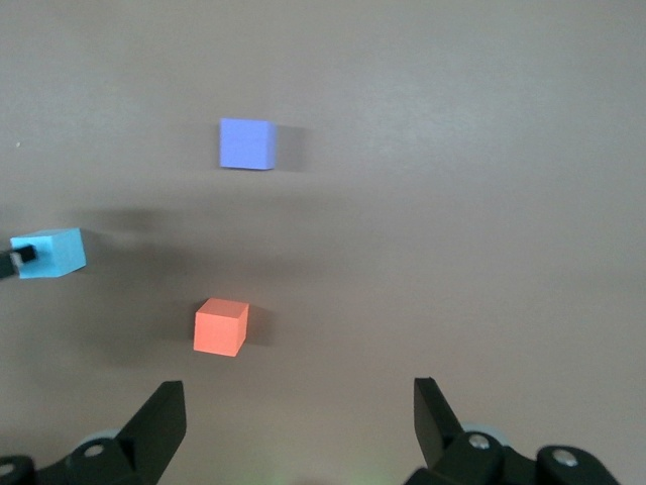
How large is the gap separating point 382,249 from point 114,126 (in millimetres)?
425

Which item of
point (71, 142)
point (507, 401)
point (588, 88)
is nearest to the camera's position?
point (588, 88)

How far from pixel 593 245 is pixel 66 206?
2.568 feet

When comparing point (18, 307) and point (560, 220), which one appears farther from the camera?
point (18, 307)

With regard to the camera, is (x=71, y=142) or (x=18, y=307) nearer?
(x=71, y=142)

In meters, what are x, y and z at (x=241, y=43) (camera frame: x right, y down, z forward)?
(-0.112, -0.268, 0.519)

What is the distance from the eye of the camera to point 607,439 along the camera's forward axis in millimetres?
626

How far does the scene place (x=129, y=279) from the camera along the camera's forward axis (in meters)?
0.615

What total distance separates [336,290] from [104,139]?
406 millimetres

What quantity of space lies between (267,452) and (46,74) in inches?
26.85

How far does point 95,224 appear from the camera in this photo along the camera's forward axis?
59.7 cm

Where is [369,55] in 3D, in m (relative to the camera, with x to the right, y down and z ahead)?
(0.058, -0.249, 0.512)

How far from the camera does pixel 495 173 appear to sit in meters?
0.538

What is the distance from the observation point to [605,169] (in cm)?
52.7

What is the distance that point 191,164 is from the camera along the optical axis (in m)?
0.564

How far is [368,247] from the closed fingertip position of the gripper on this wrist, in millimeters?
423

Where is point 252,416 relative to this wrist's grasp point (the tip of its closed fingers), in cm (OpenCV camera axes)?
(-11.3, 23.4, 49.7)

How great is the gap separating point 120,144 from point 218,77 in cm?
17.6

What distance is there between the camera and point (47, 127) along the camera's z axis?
1.852 feet

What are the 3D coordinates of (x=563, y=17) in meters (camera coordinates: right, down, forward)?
(0.300, -0.285, 0.487)

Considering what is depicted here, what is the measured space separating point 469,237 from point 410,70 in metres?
0.246

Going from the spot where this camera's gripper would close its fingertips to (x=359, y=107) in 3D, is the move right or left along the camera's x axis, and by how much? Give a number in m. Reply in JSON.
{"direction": "right", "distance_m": 0.057}

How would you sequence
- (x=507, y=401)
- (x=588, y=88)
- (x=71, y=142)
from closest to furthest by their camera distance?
(x=588, y=88), (x=71, y=142), (x=507, y=401)

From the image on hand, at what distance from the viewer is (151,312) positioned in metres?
0.626

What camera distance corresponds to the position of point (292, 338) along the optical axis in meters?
0.621

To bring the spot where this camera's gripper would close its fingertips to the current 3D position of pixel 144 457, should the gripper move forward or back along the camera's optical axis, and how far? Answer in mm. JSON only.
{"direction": "back", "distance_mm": 46}

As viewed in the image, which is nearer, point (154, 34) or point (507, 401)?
point (154, 34)
